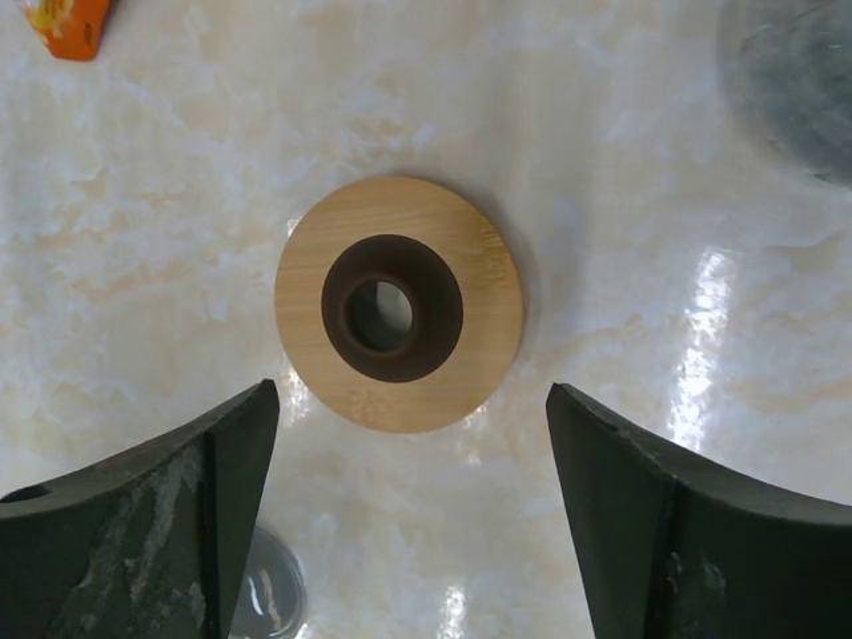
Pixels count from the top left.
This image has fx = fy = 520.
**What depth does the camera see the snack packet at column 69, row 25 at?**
25.2 cm

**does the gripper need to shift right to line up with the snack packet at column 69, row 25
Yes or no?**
no

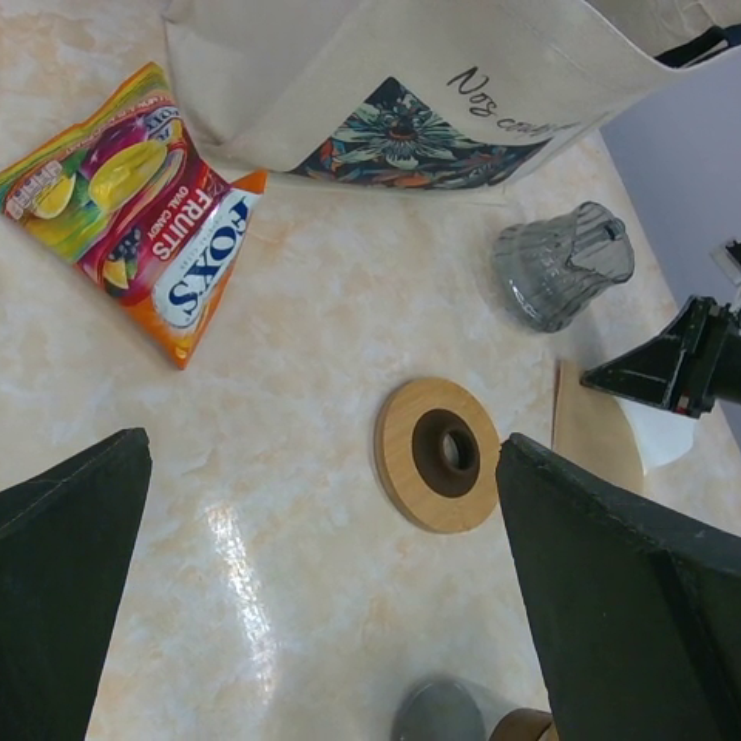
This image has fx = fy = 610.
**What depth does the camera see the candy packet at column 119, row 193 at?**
34.4 cm

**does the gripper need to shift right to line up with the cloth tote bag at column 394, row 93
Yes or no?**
yes

